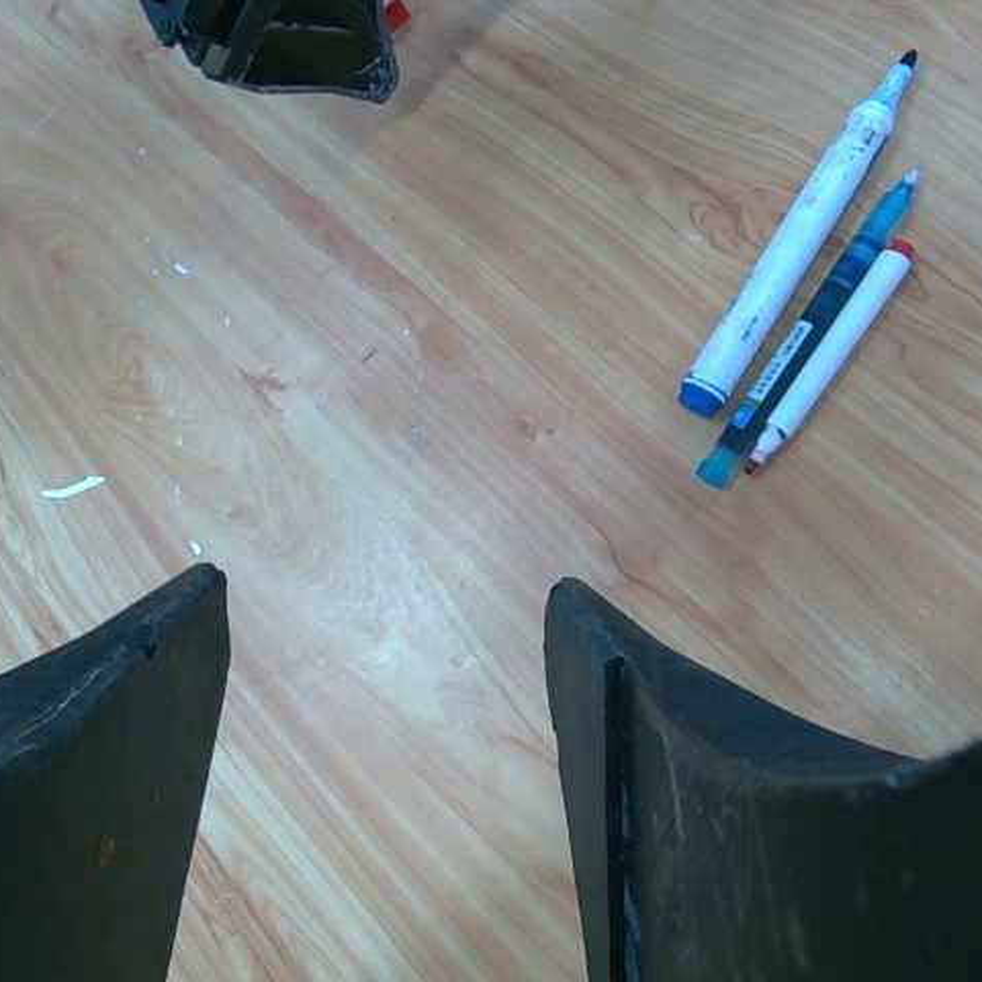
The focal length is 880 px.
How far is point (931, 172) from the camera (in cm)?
28.4
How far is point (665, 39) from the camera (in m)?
0.33
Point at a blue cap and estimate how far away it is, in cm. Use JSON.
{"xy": [700, 399], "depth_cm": 28.3}
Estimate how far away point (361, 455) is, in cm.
33.5
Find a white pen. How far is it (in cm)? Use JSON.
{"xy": [888, 271], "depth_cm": 27.3}
